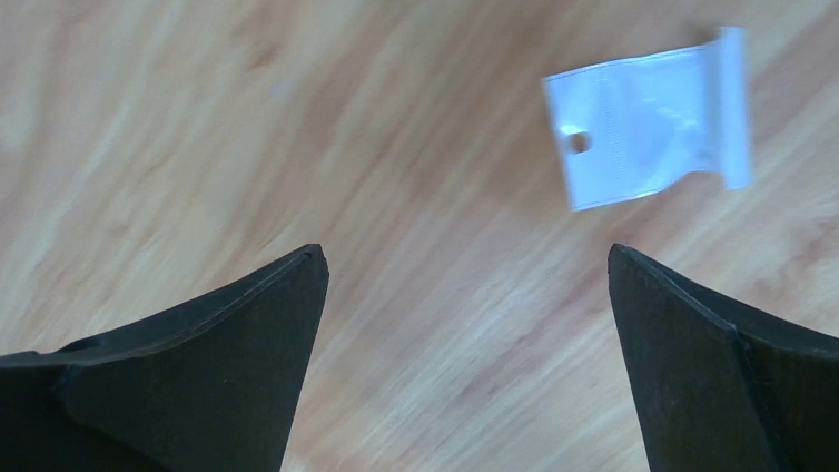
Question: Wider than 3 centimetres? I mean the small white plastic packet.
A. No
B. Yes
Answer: B

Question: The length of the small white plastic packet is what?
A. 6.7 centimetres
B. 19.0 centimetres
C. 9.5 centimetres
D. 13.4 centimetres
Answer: A

